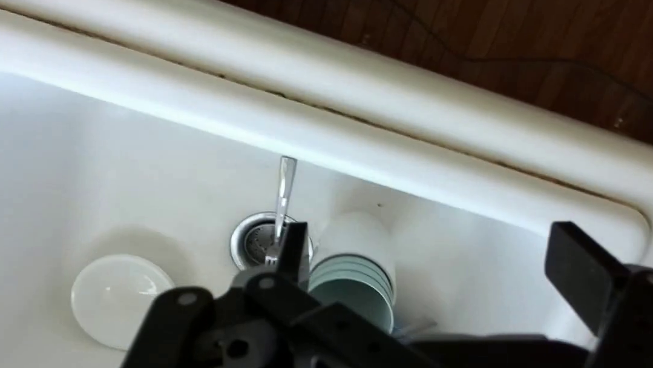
Compute the depth of the point at <20, 337> in camera coordinates.
about 53.6 cm

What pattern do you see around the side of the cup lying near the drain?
It has pale green and white bands running around it near the rim.

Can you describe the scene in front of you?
You are looking down into a white sink that holds a white dish, a pale green and white cup, and a metal fork lying by the drain. Parts of your black gripper show along the bottom and right of the view. Beyond the sink's rim there is a dark brown wooden surface.

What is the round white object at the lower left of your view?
It looks like a small white plate or shallow dish.

